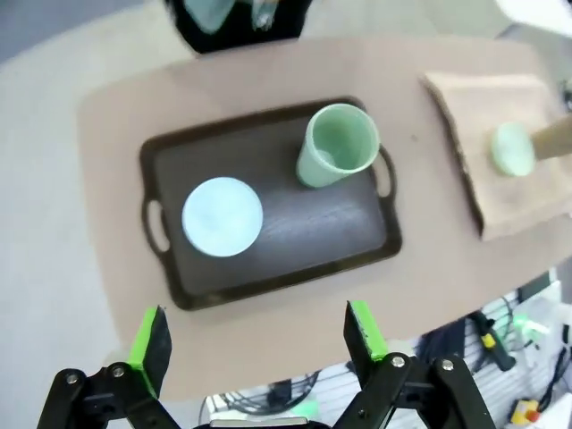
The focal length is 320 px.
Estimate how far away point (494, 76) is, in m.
0.599
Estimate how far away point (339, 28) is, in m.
1.500
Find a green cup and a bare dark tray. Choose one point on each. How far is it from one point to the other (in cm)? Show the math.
Green cup: pixel (340, 147), depth ≈ 47.9 cm
Bare dark tray: pixel (334, 228), depth ≈ 53.2 cm
Offset in the image plane ≈ 12.3 cm
Depth offset = 53.2 − 47.9 = 5.3 cm
Total distance = √(offset in the image plane² + depth offset²) = √(12.3² + 5.3²) = 13.4 cm
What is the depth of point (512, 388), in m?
0.698
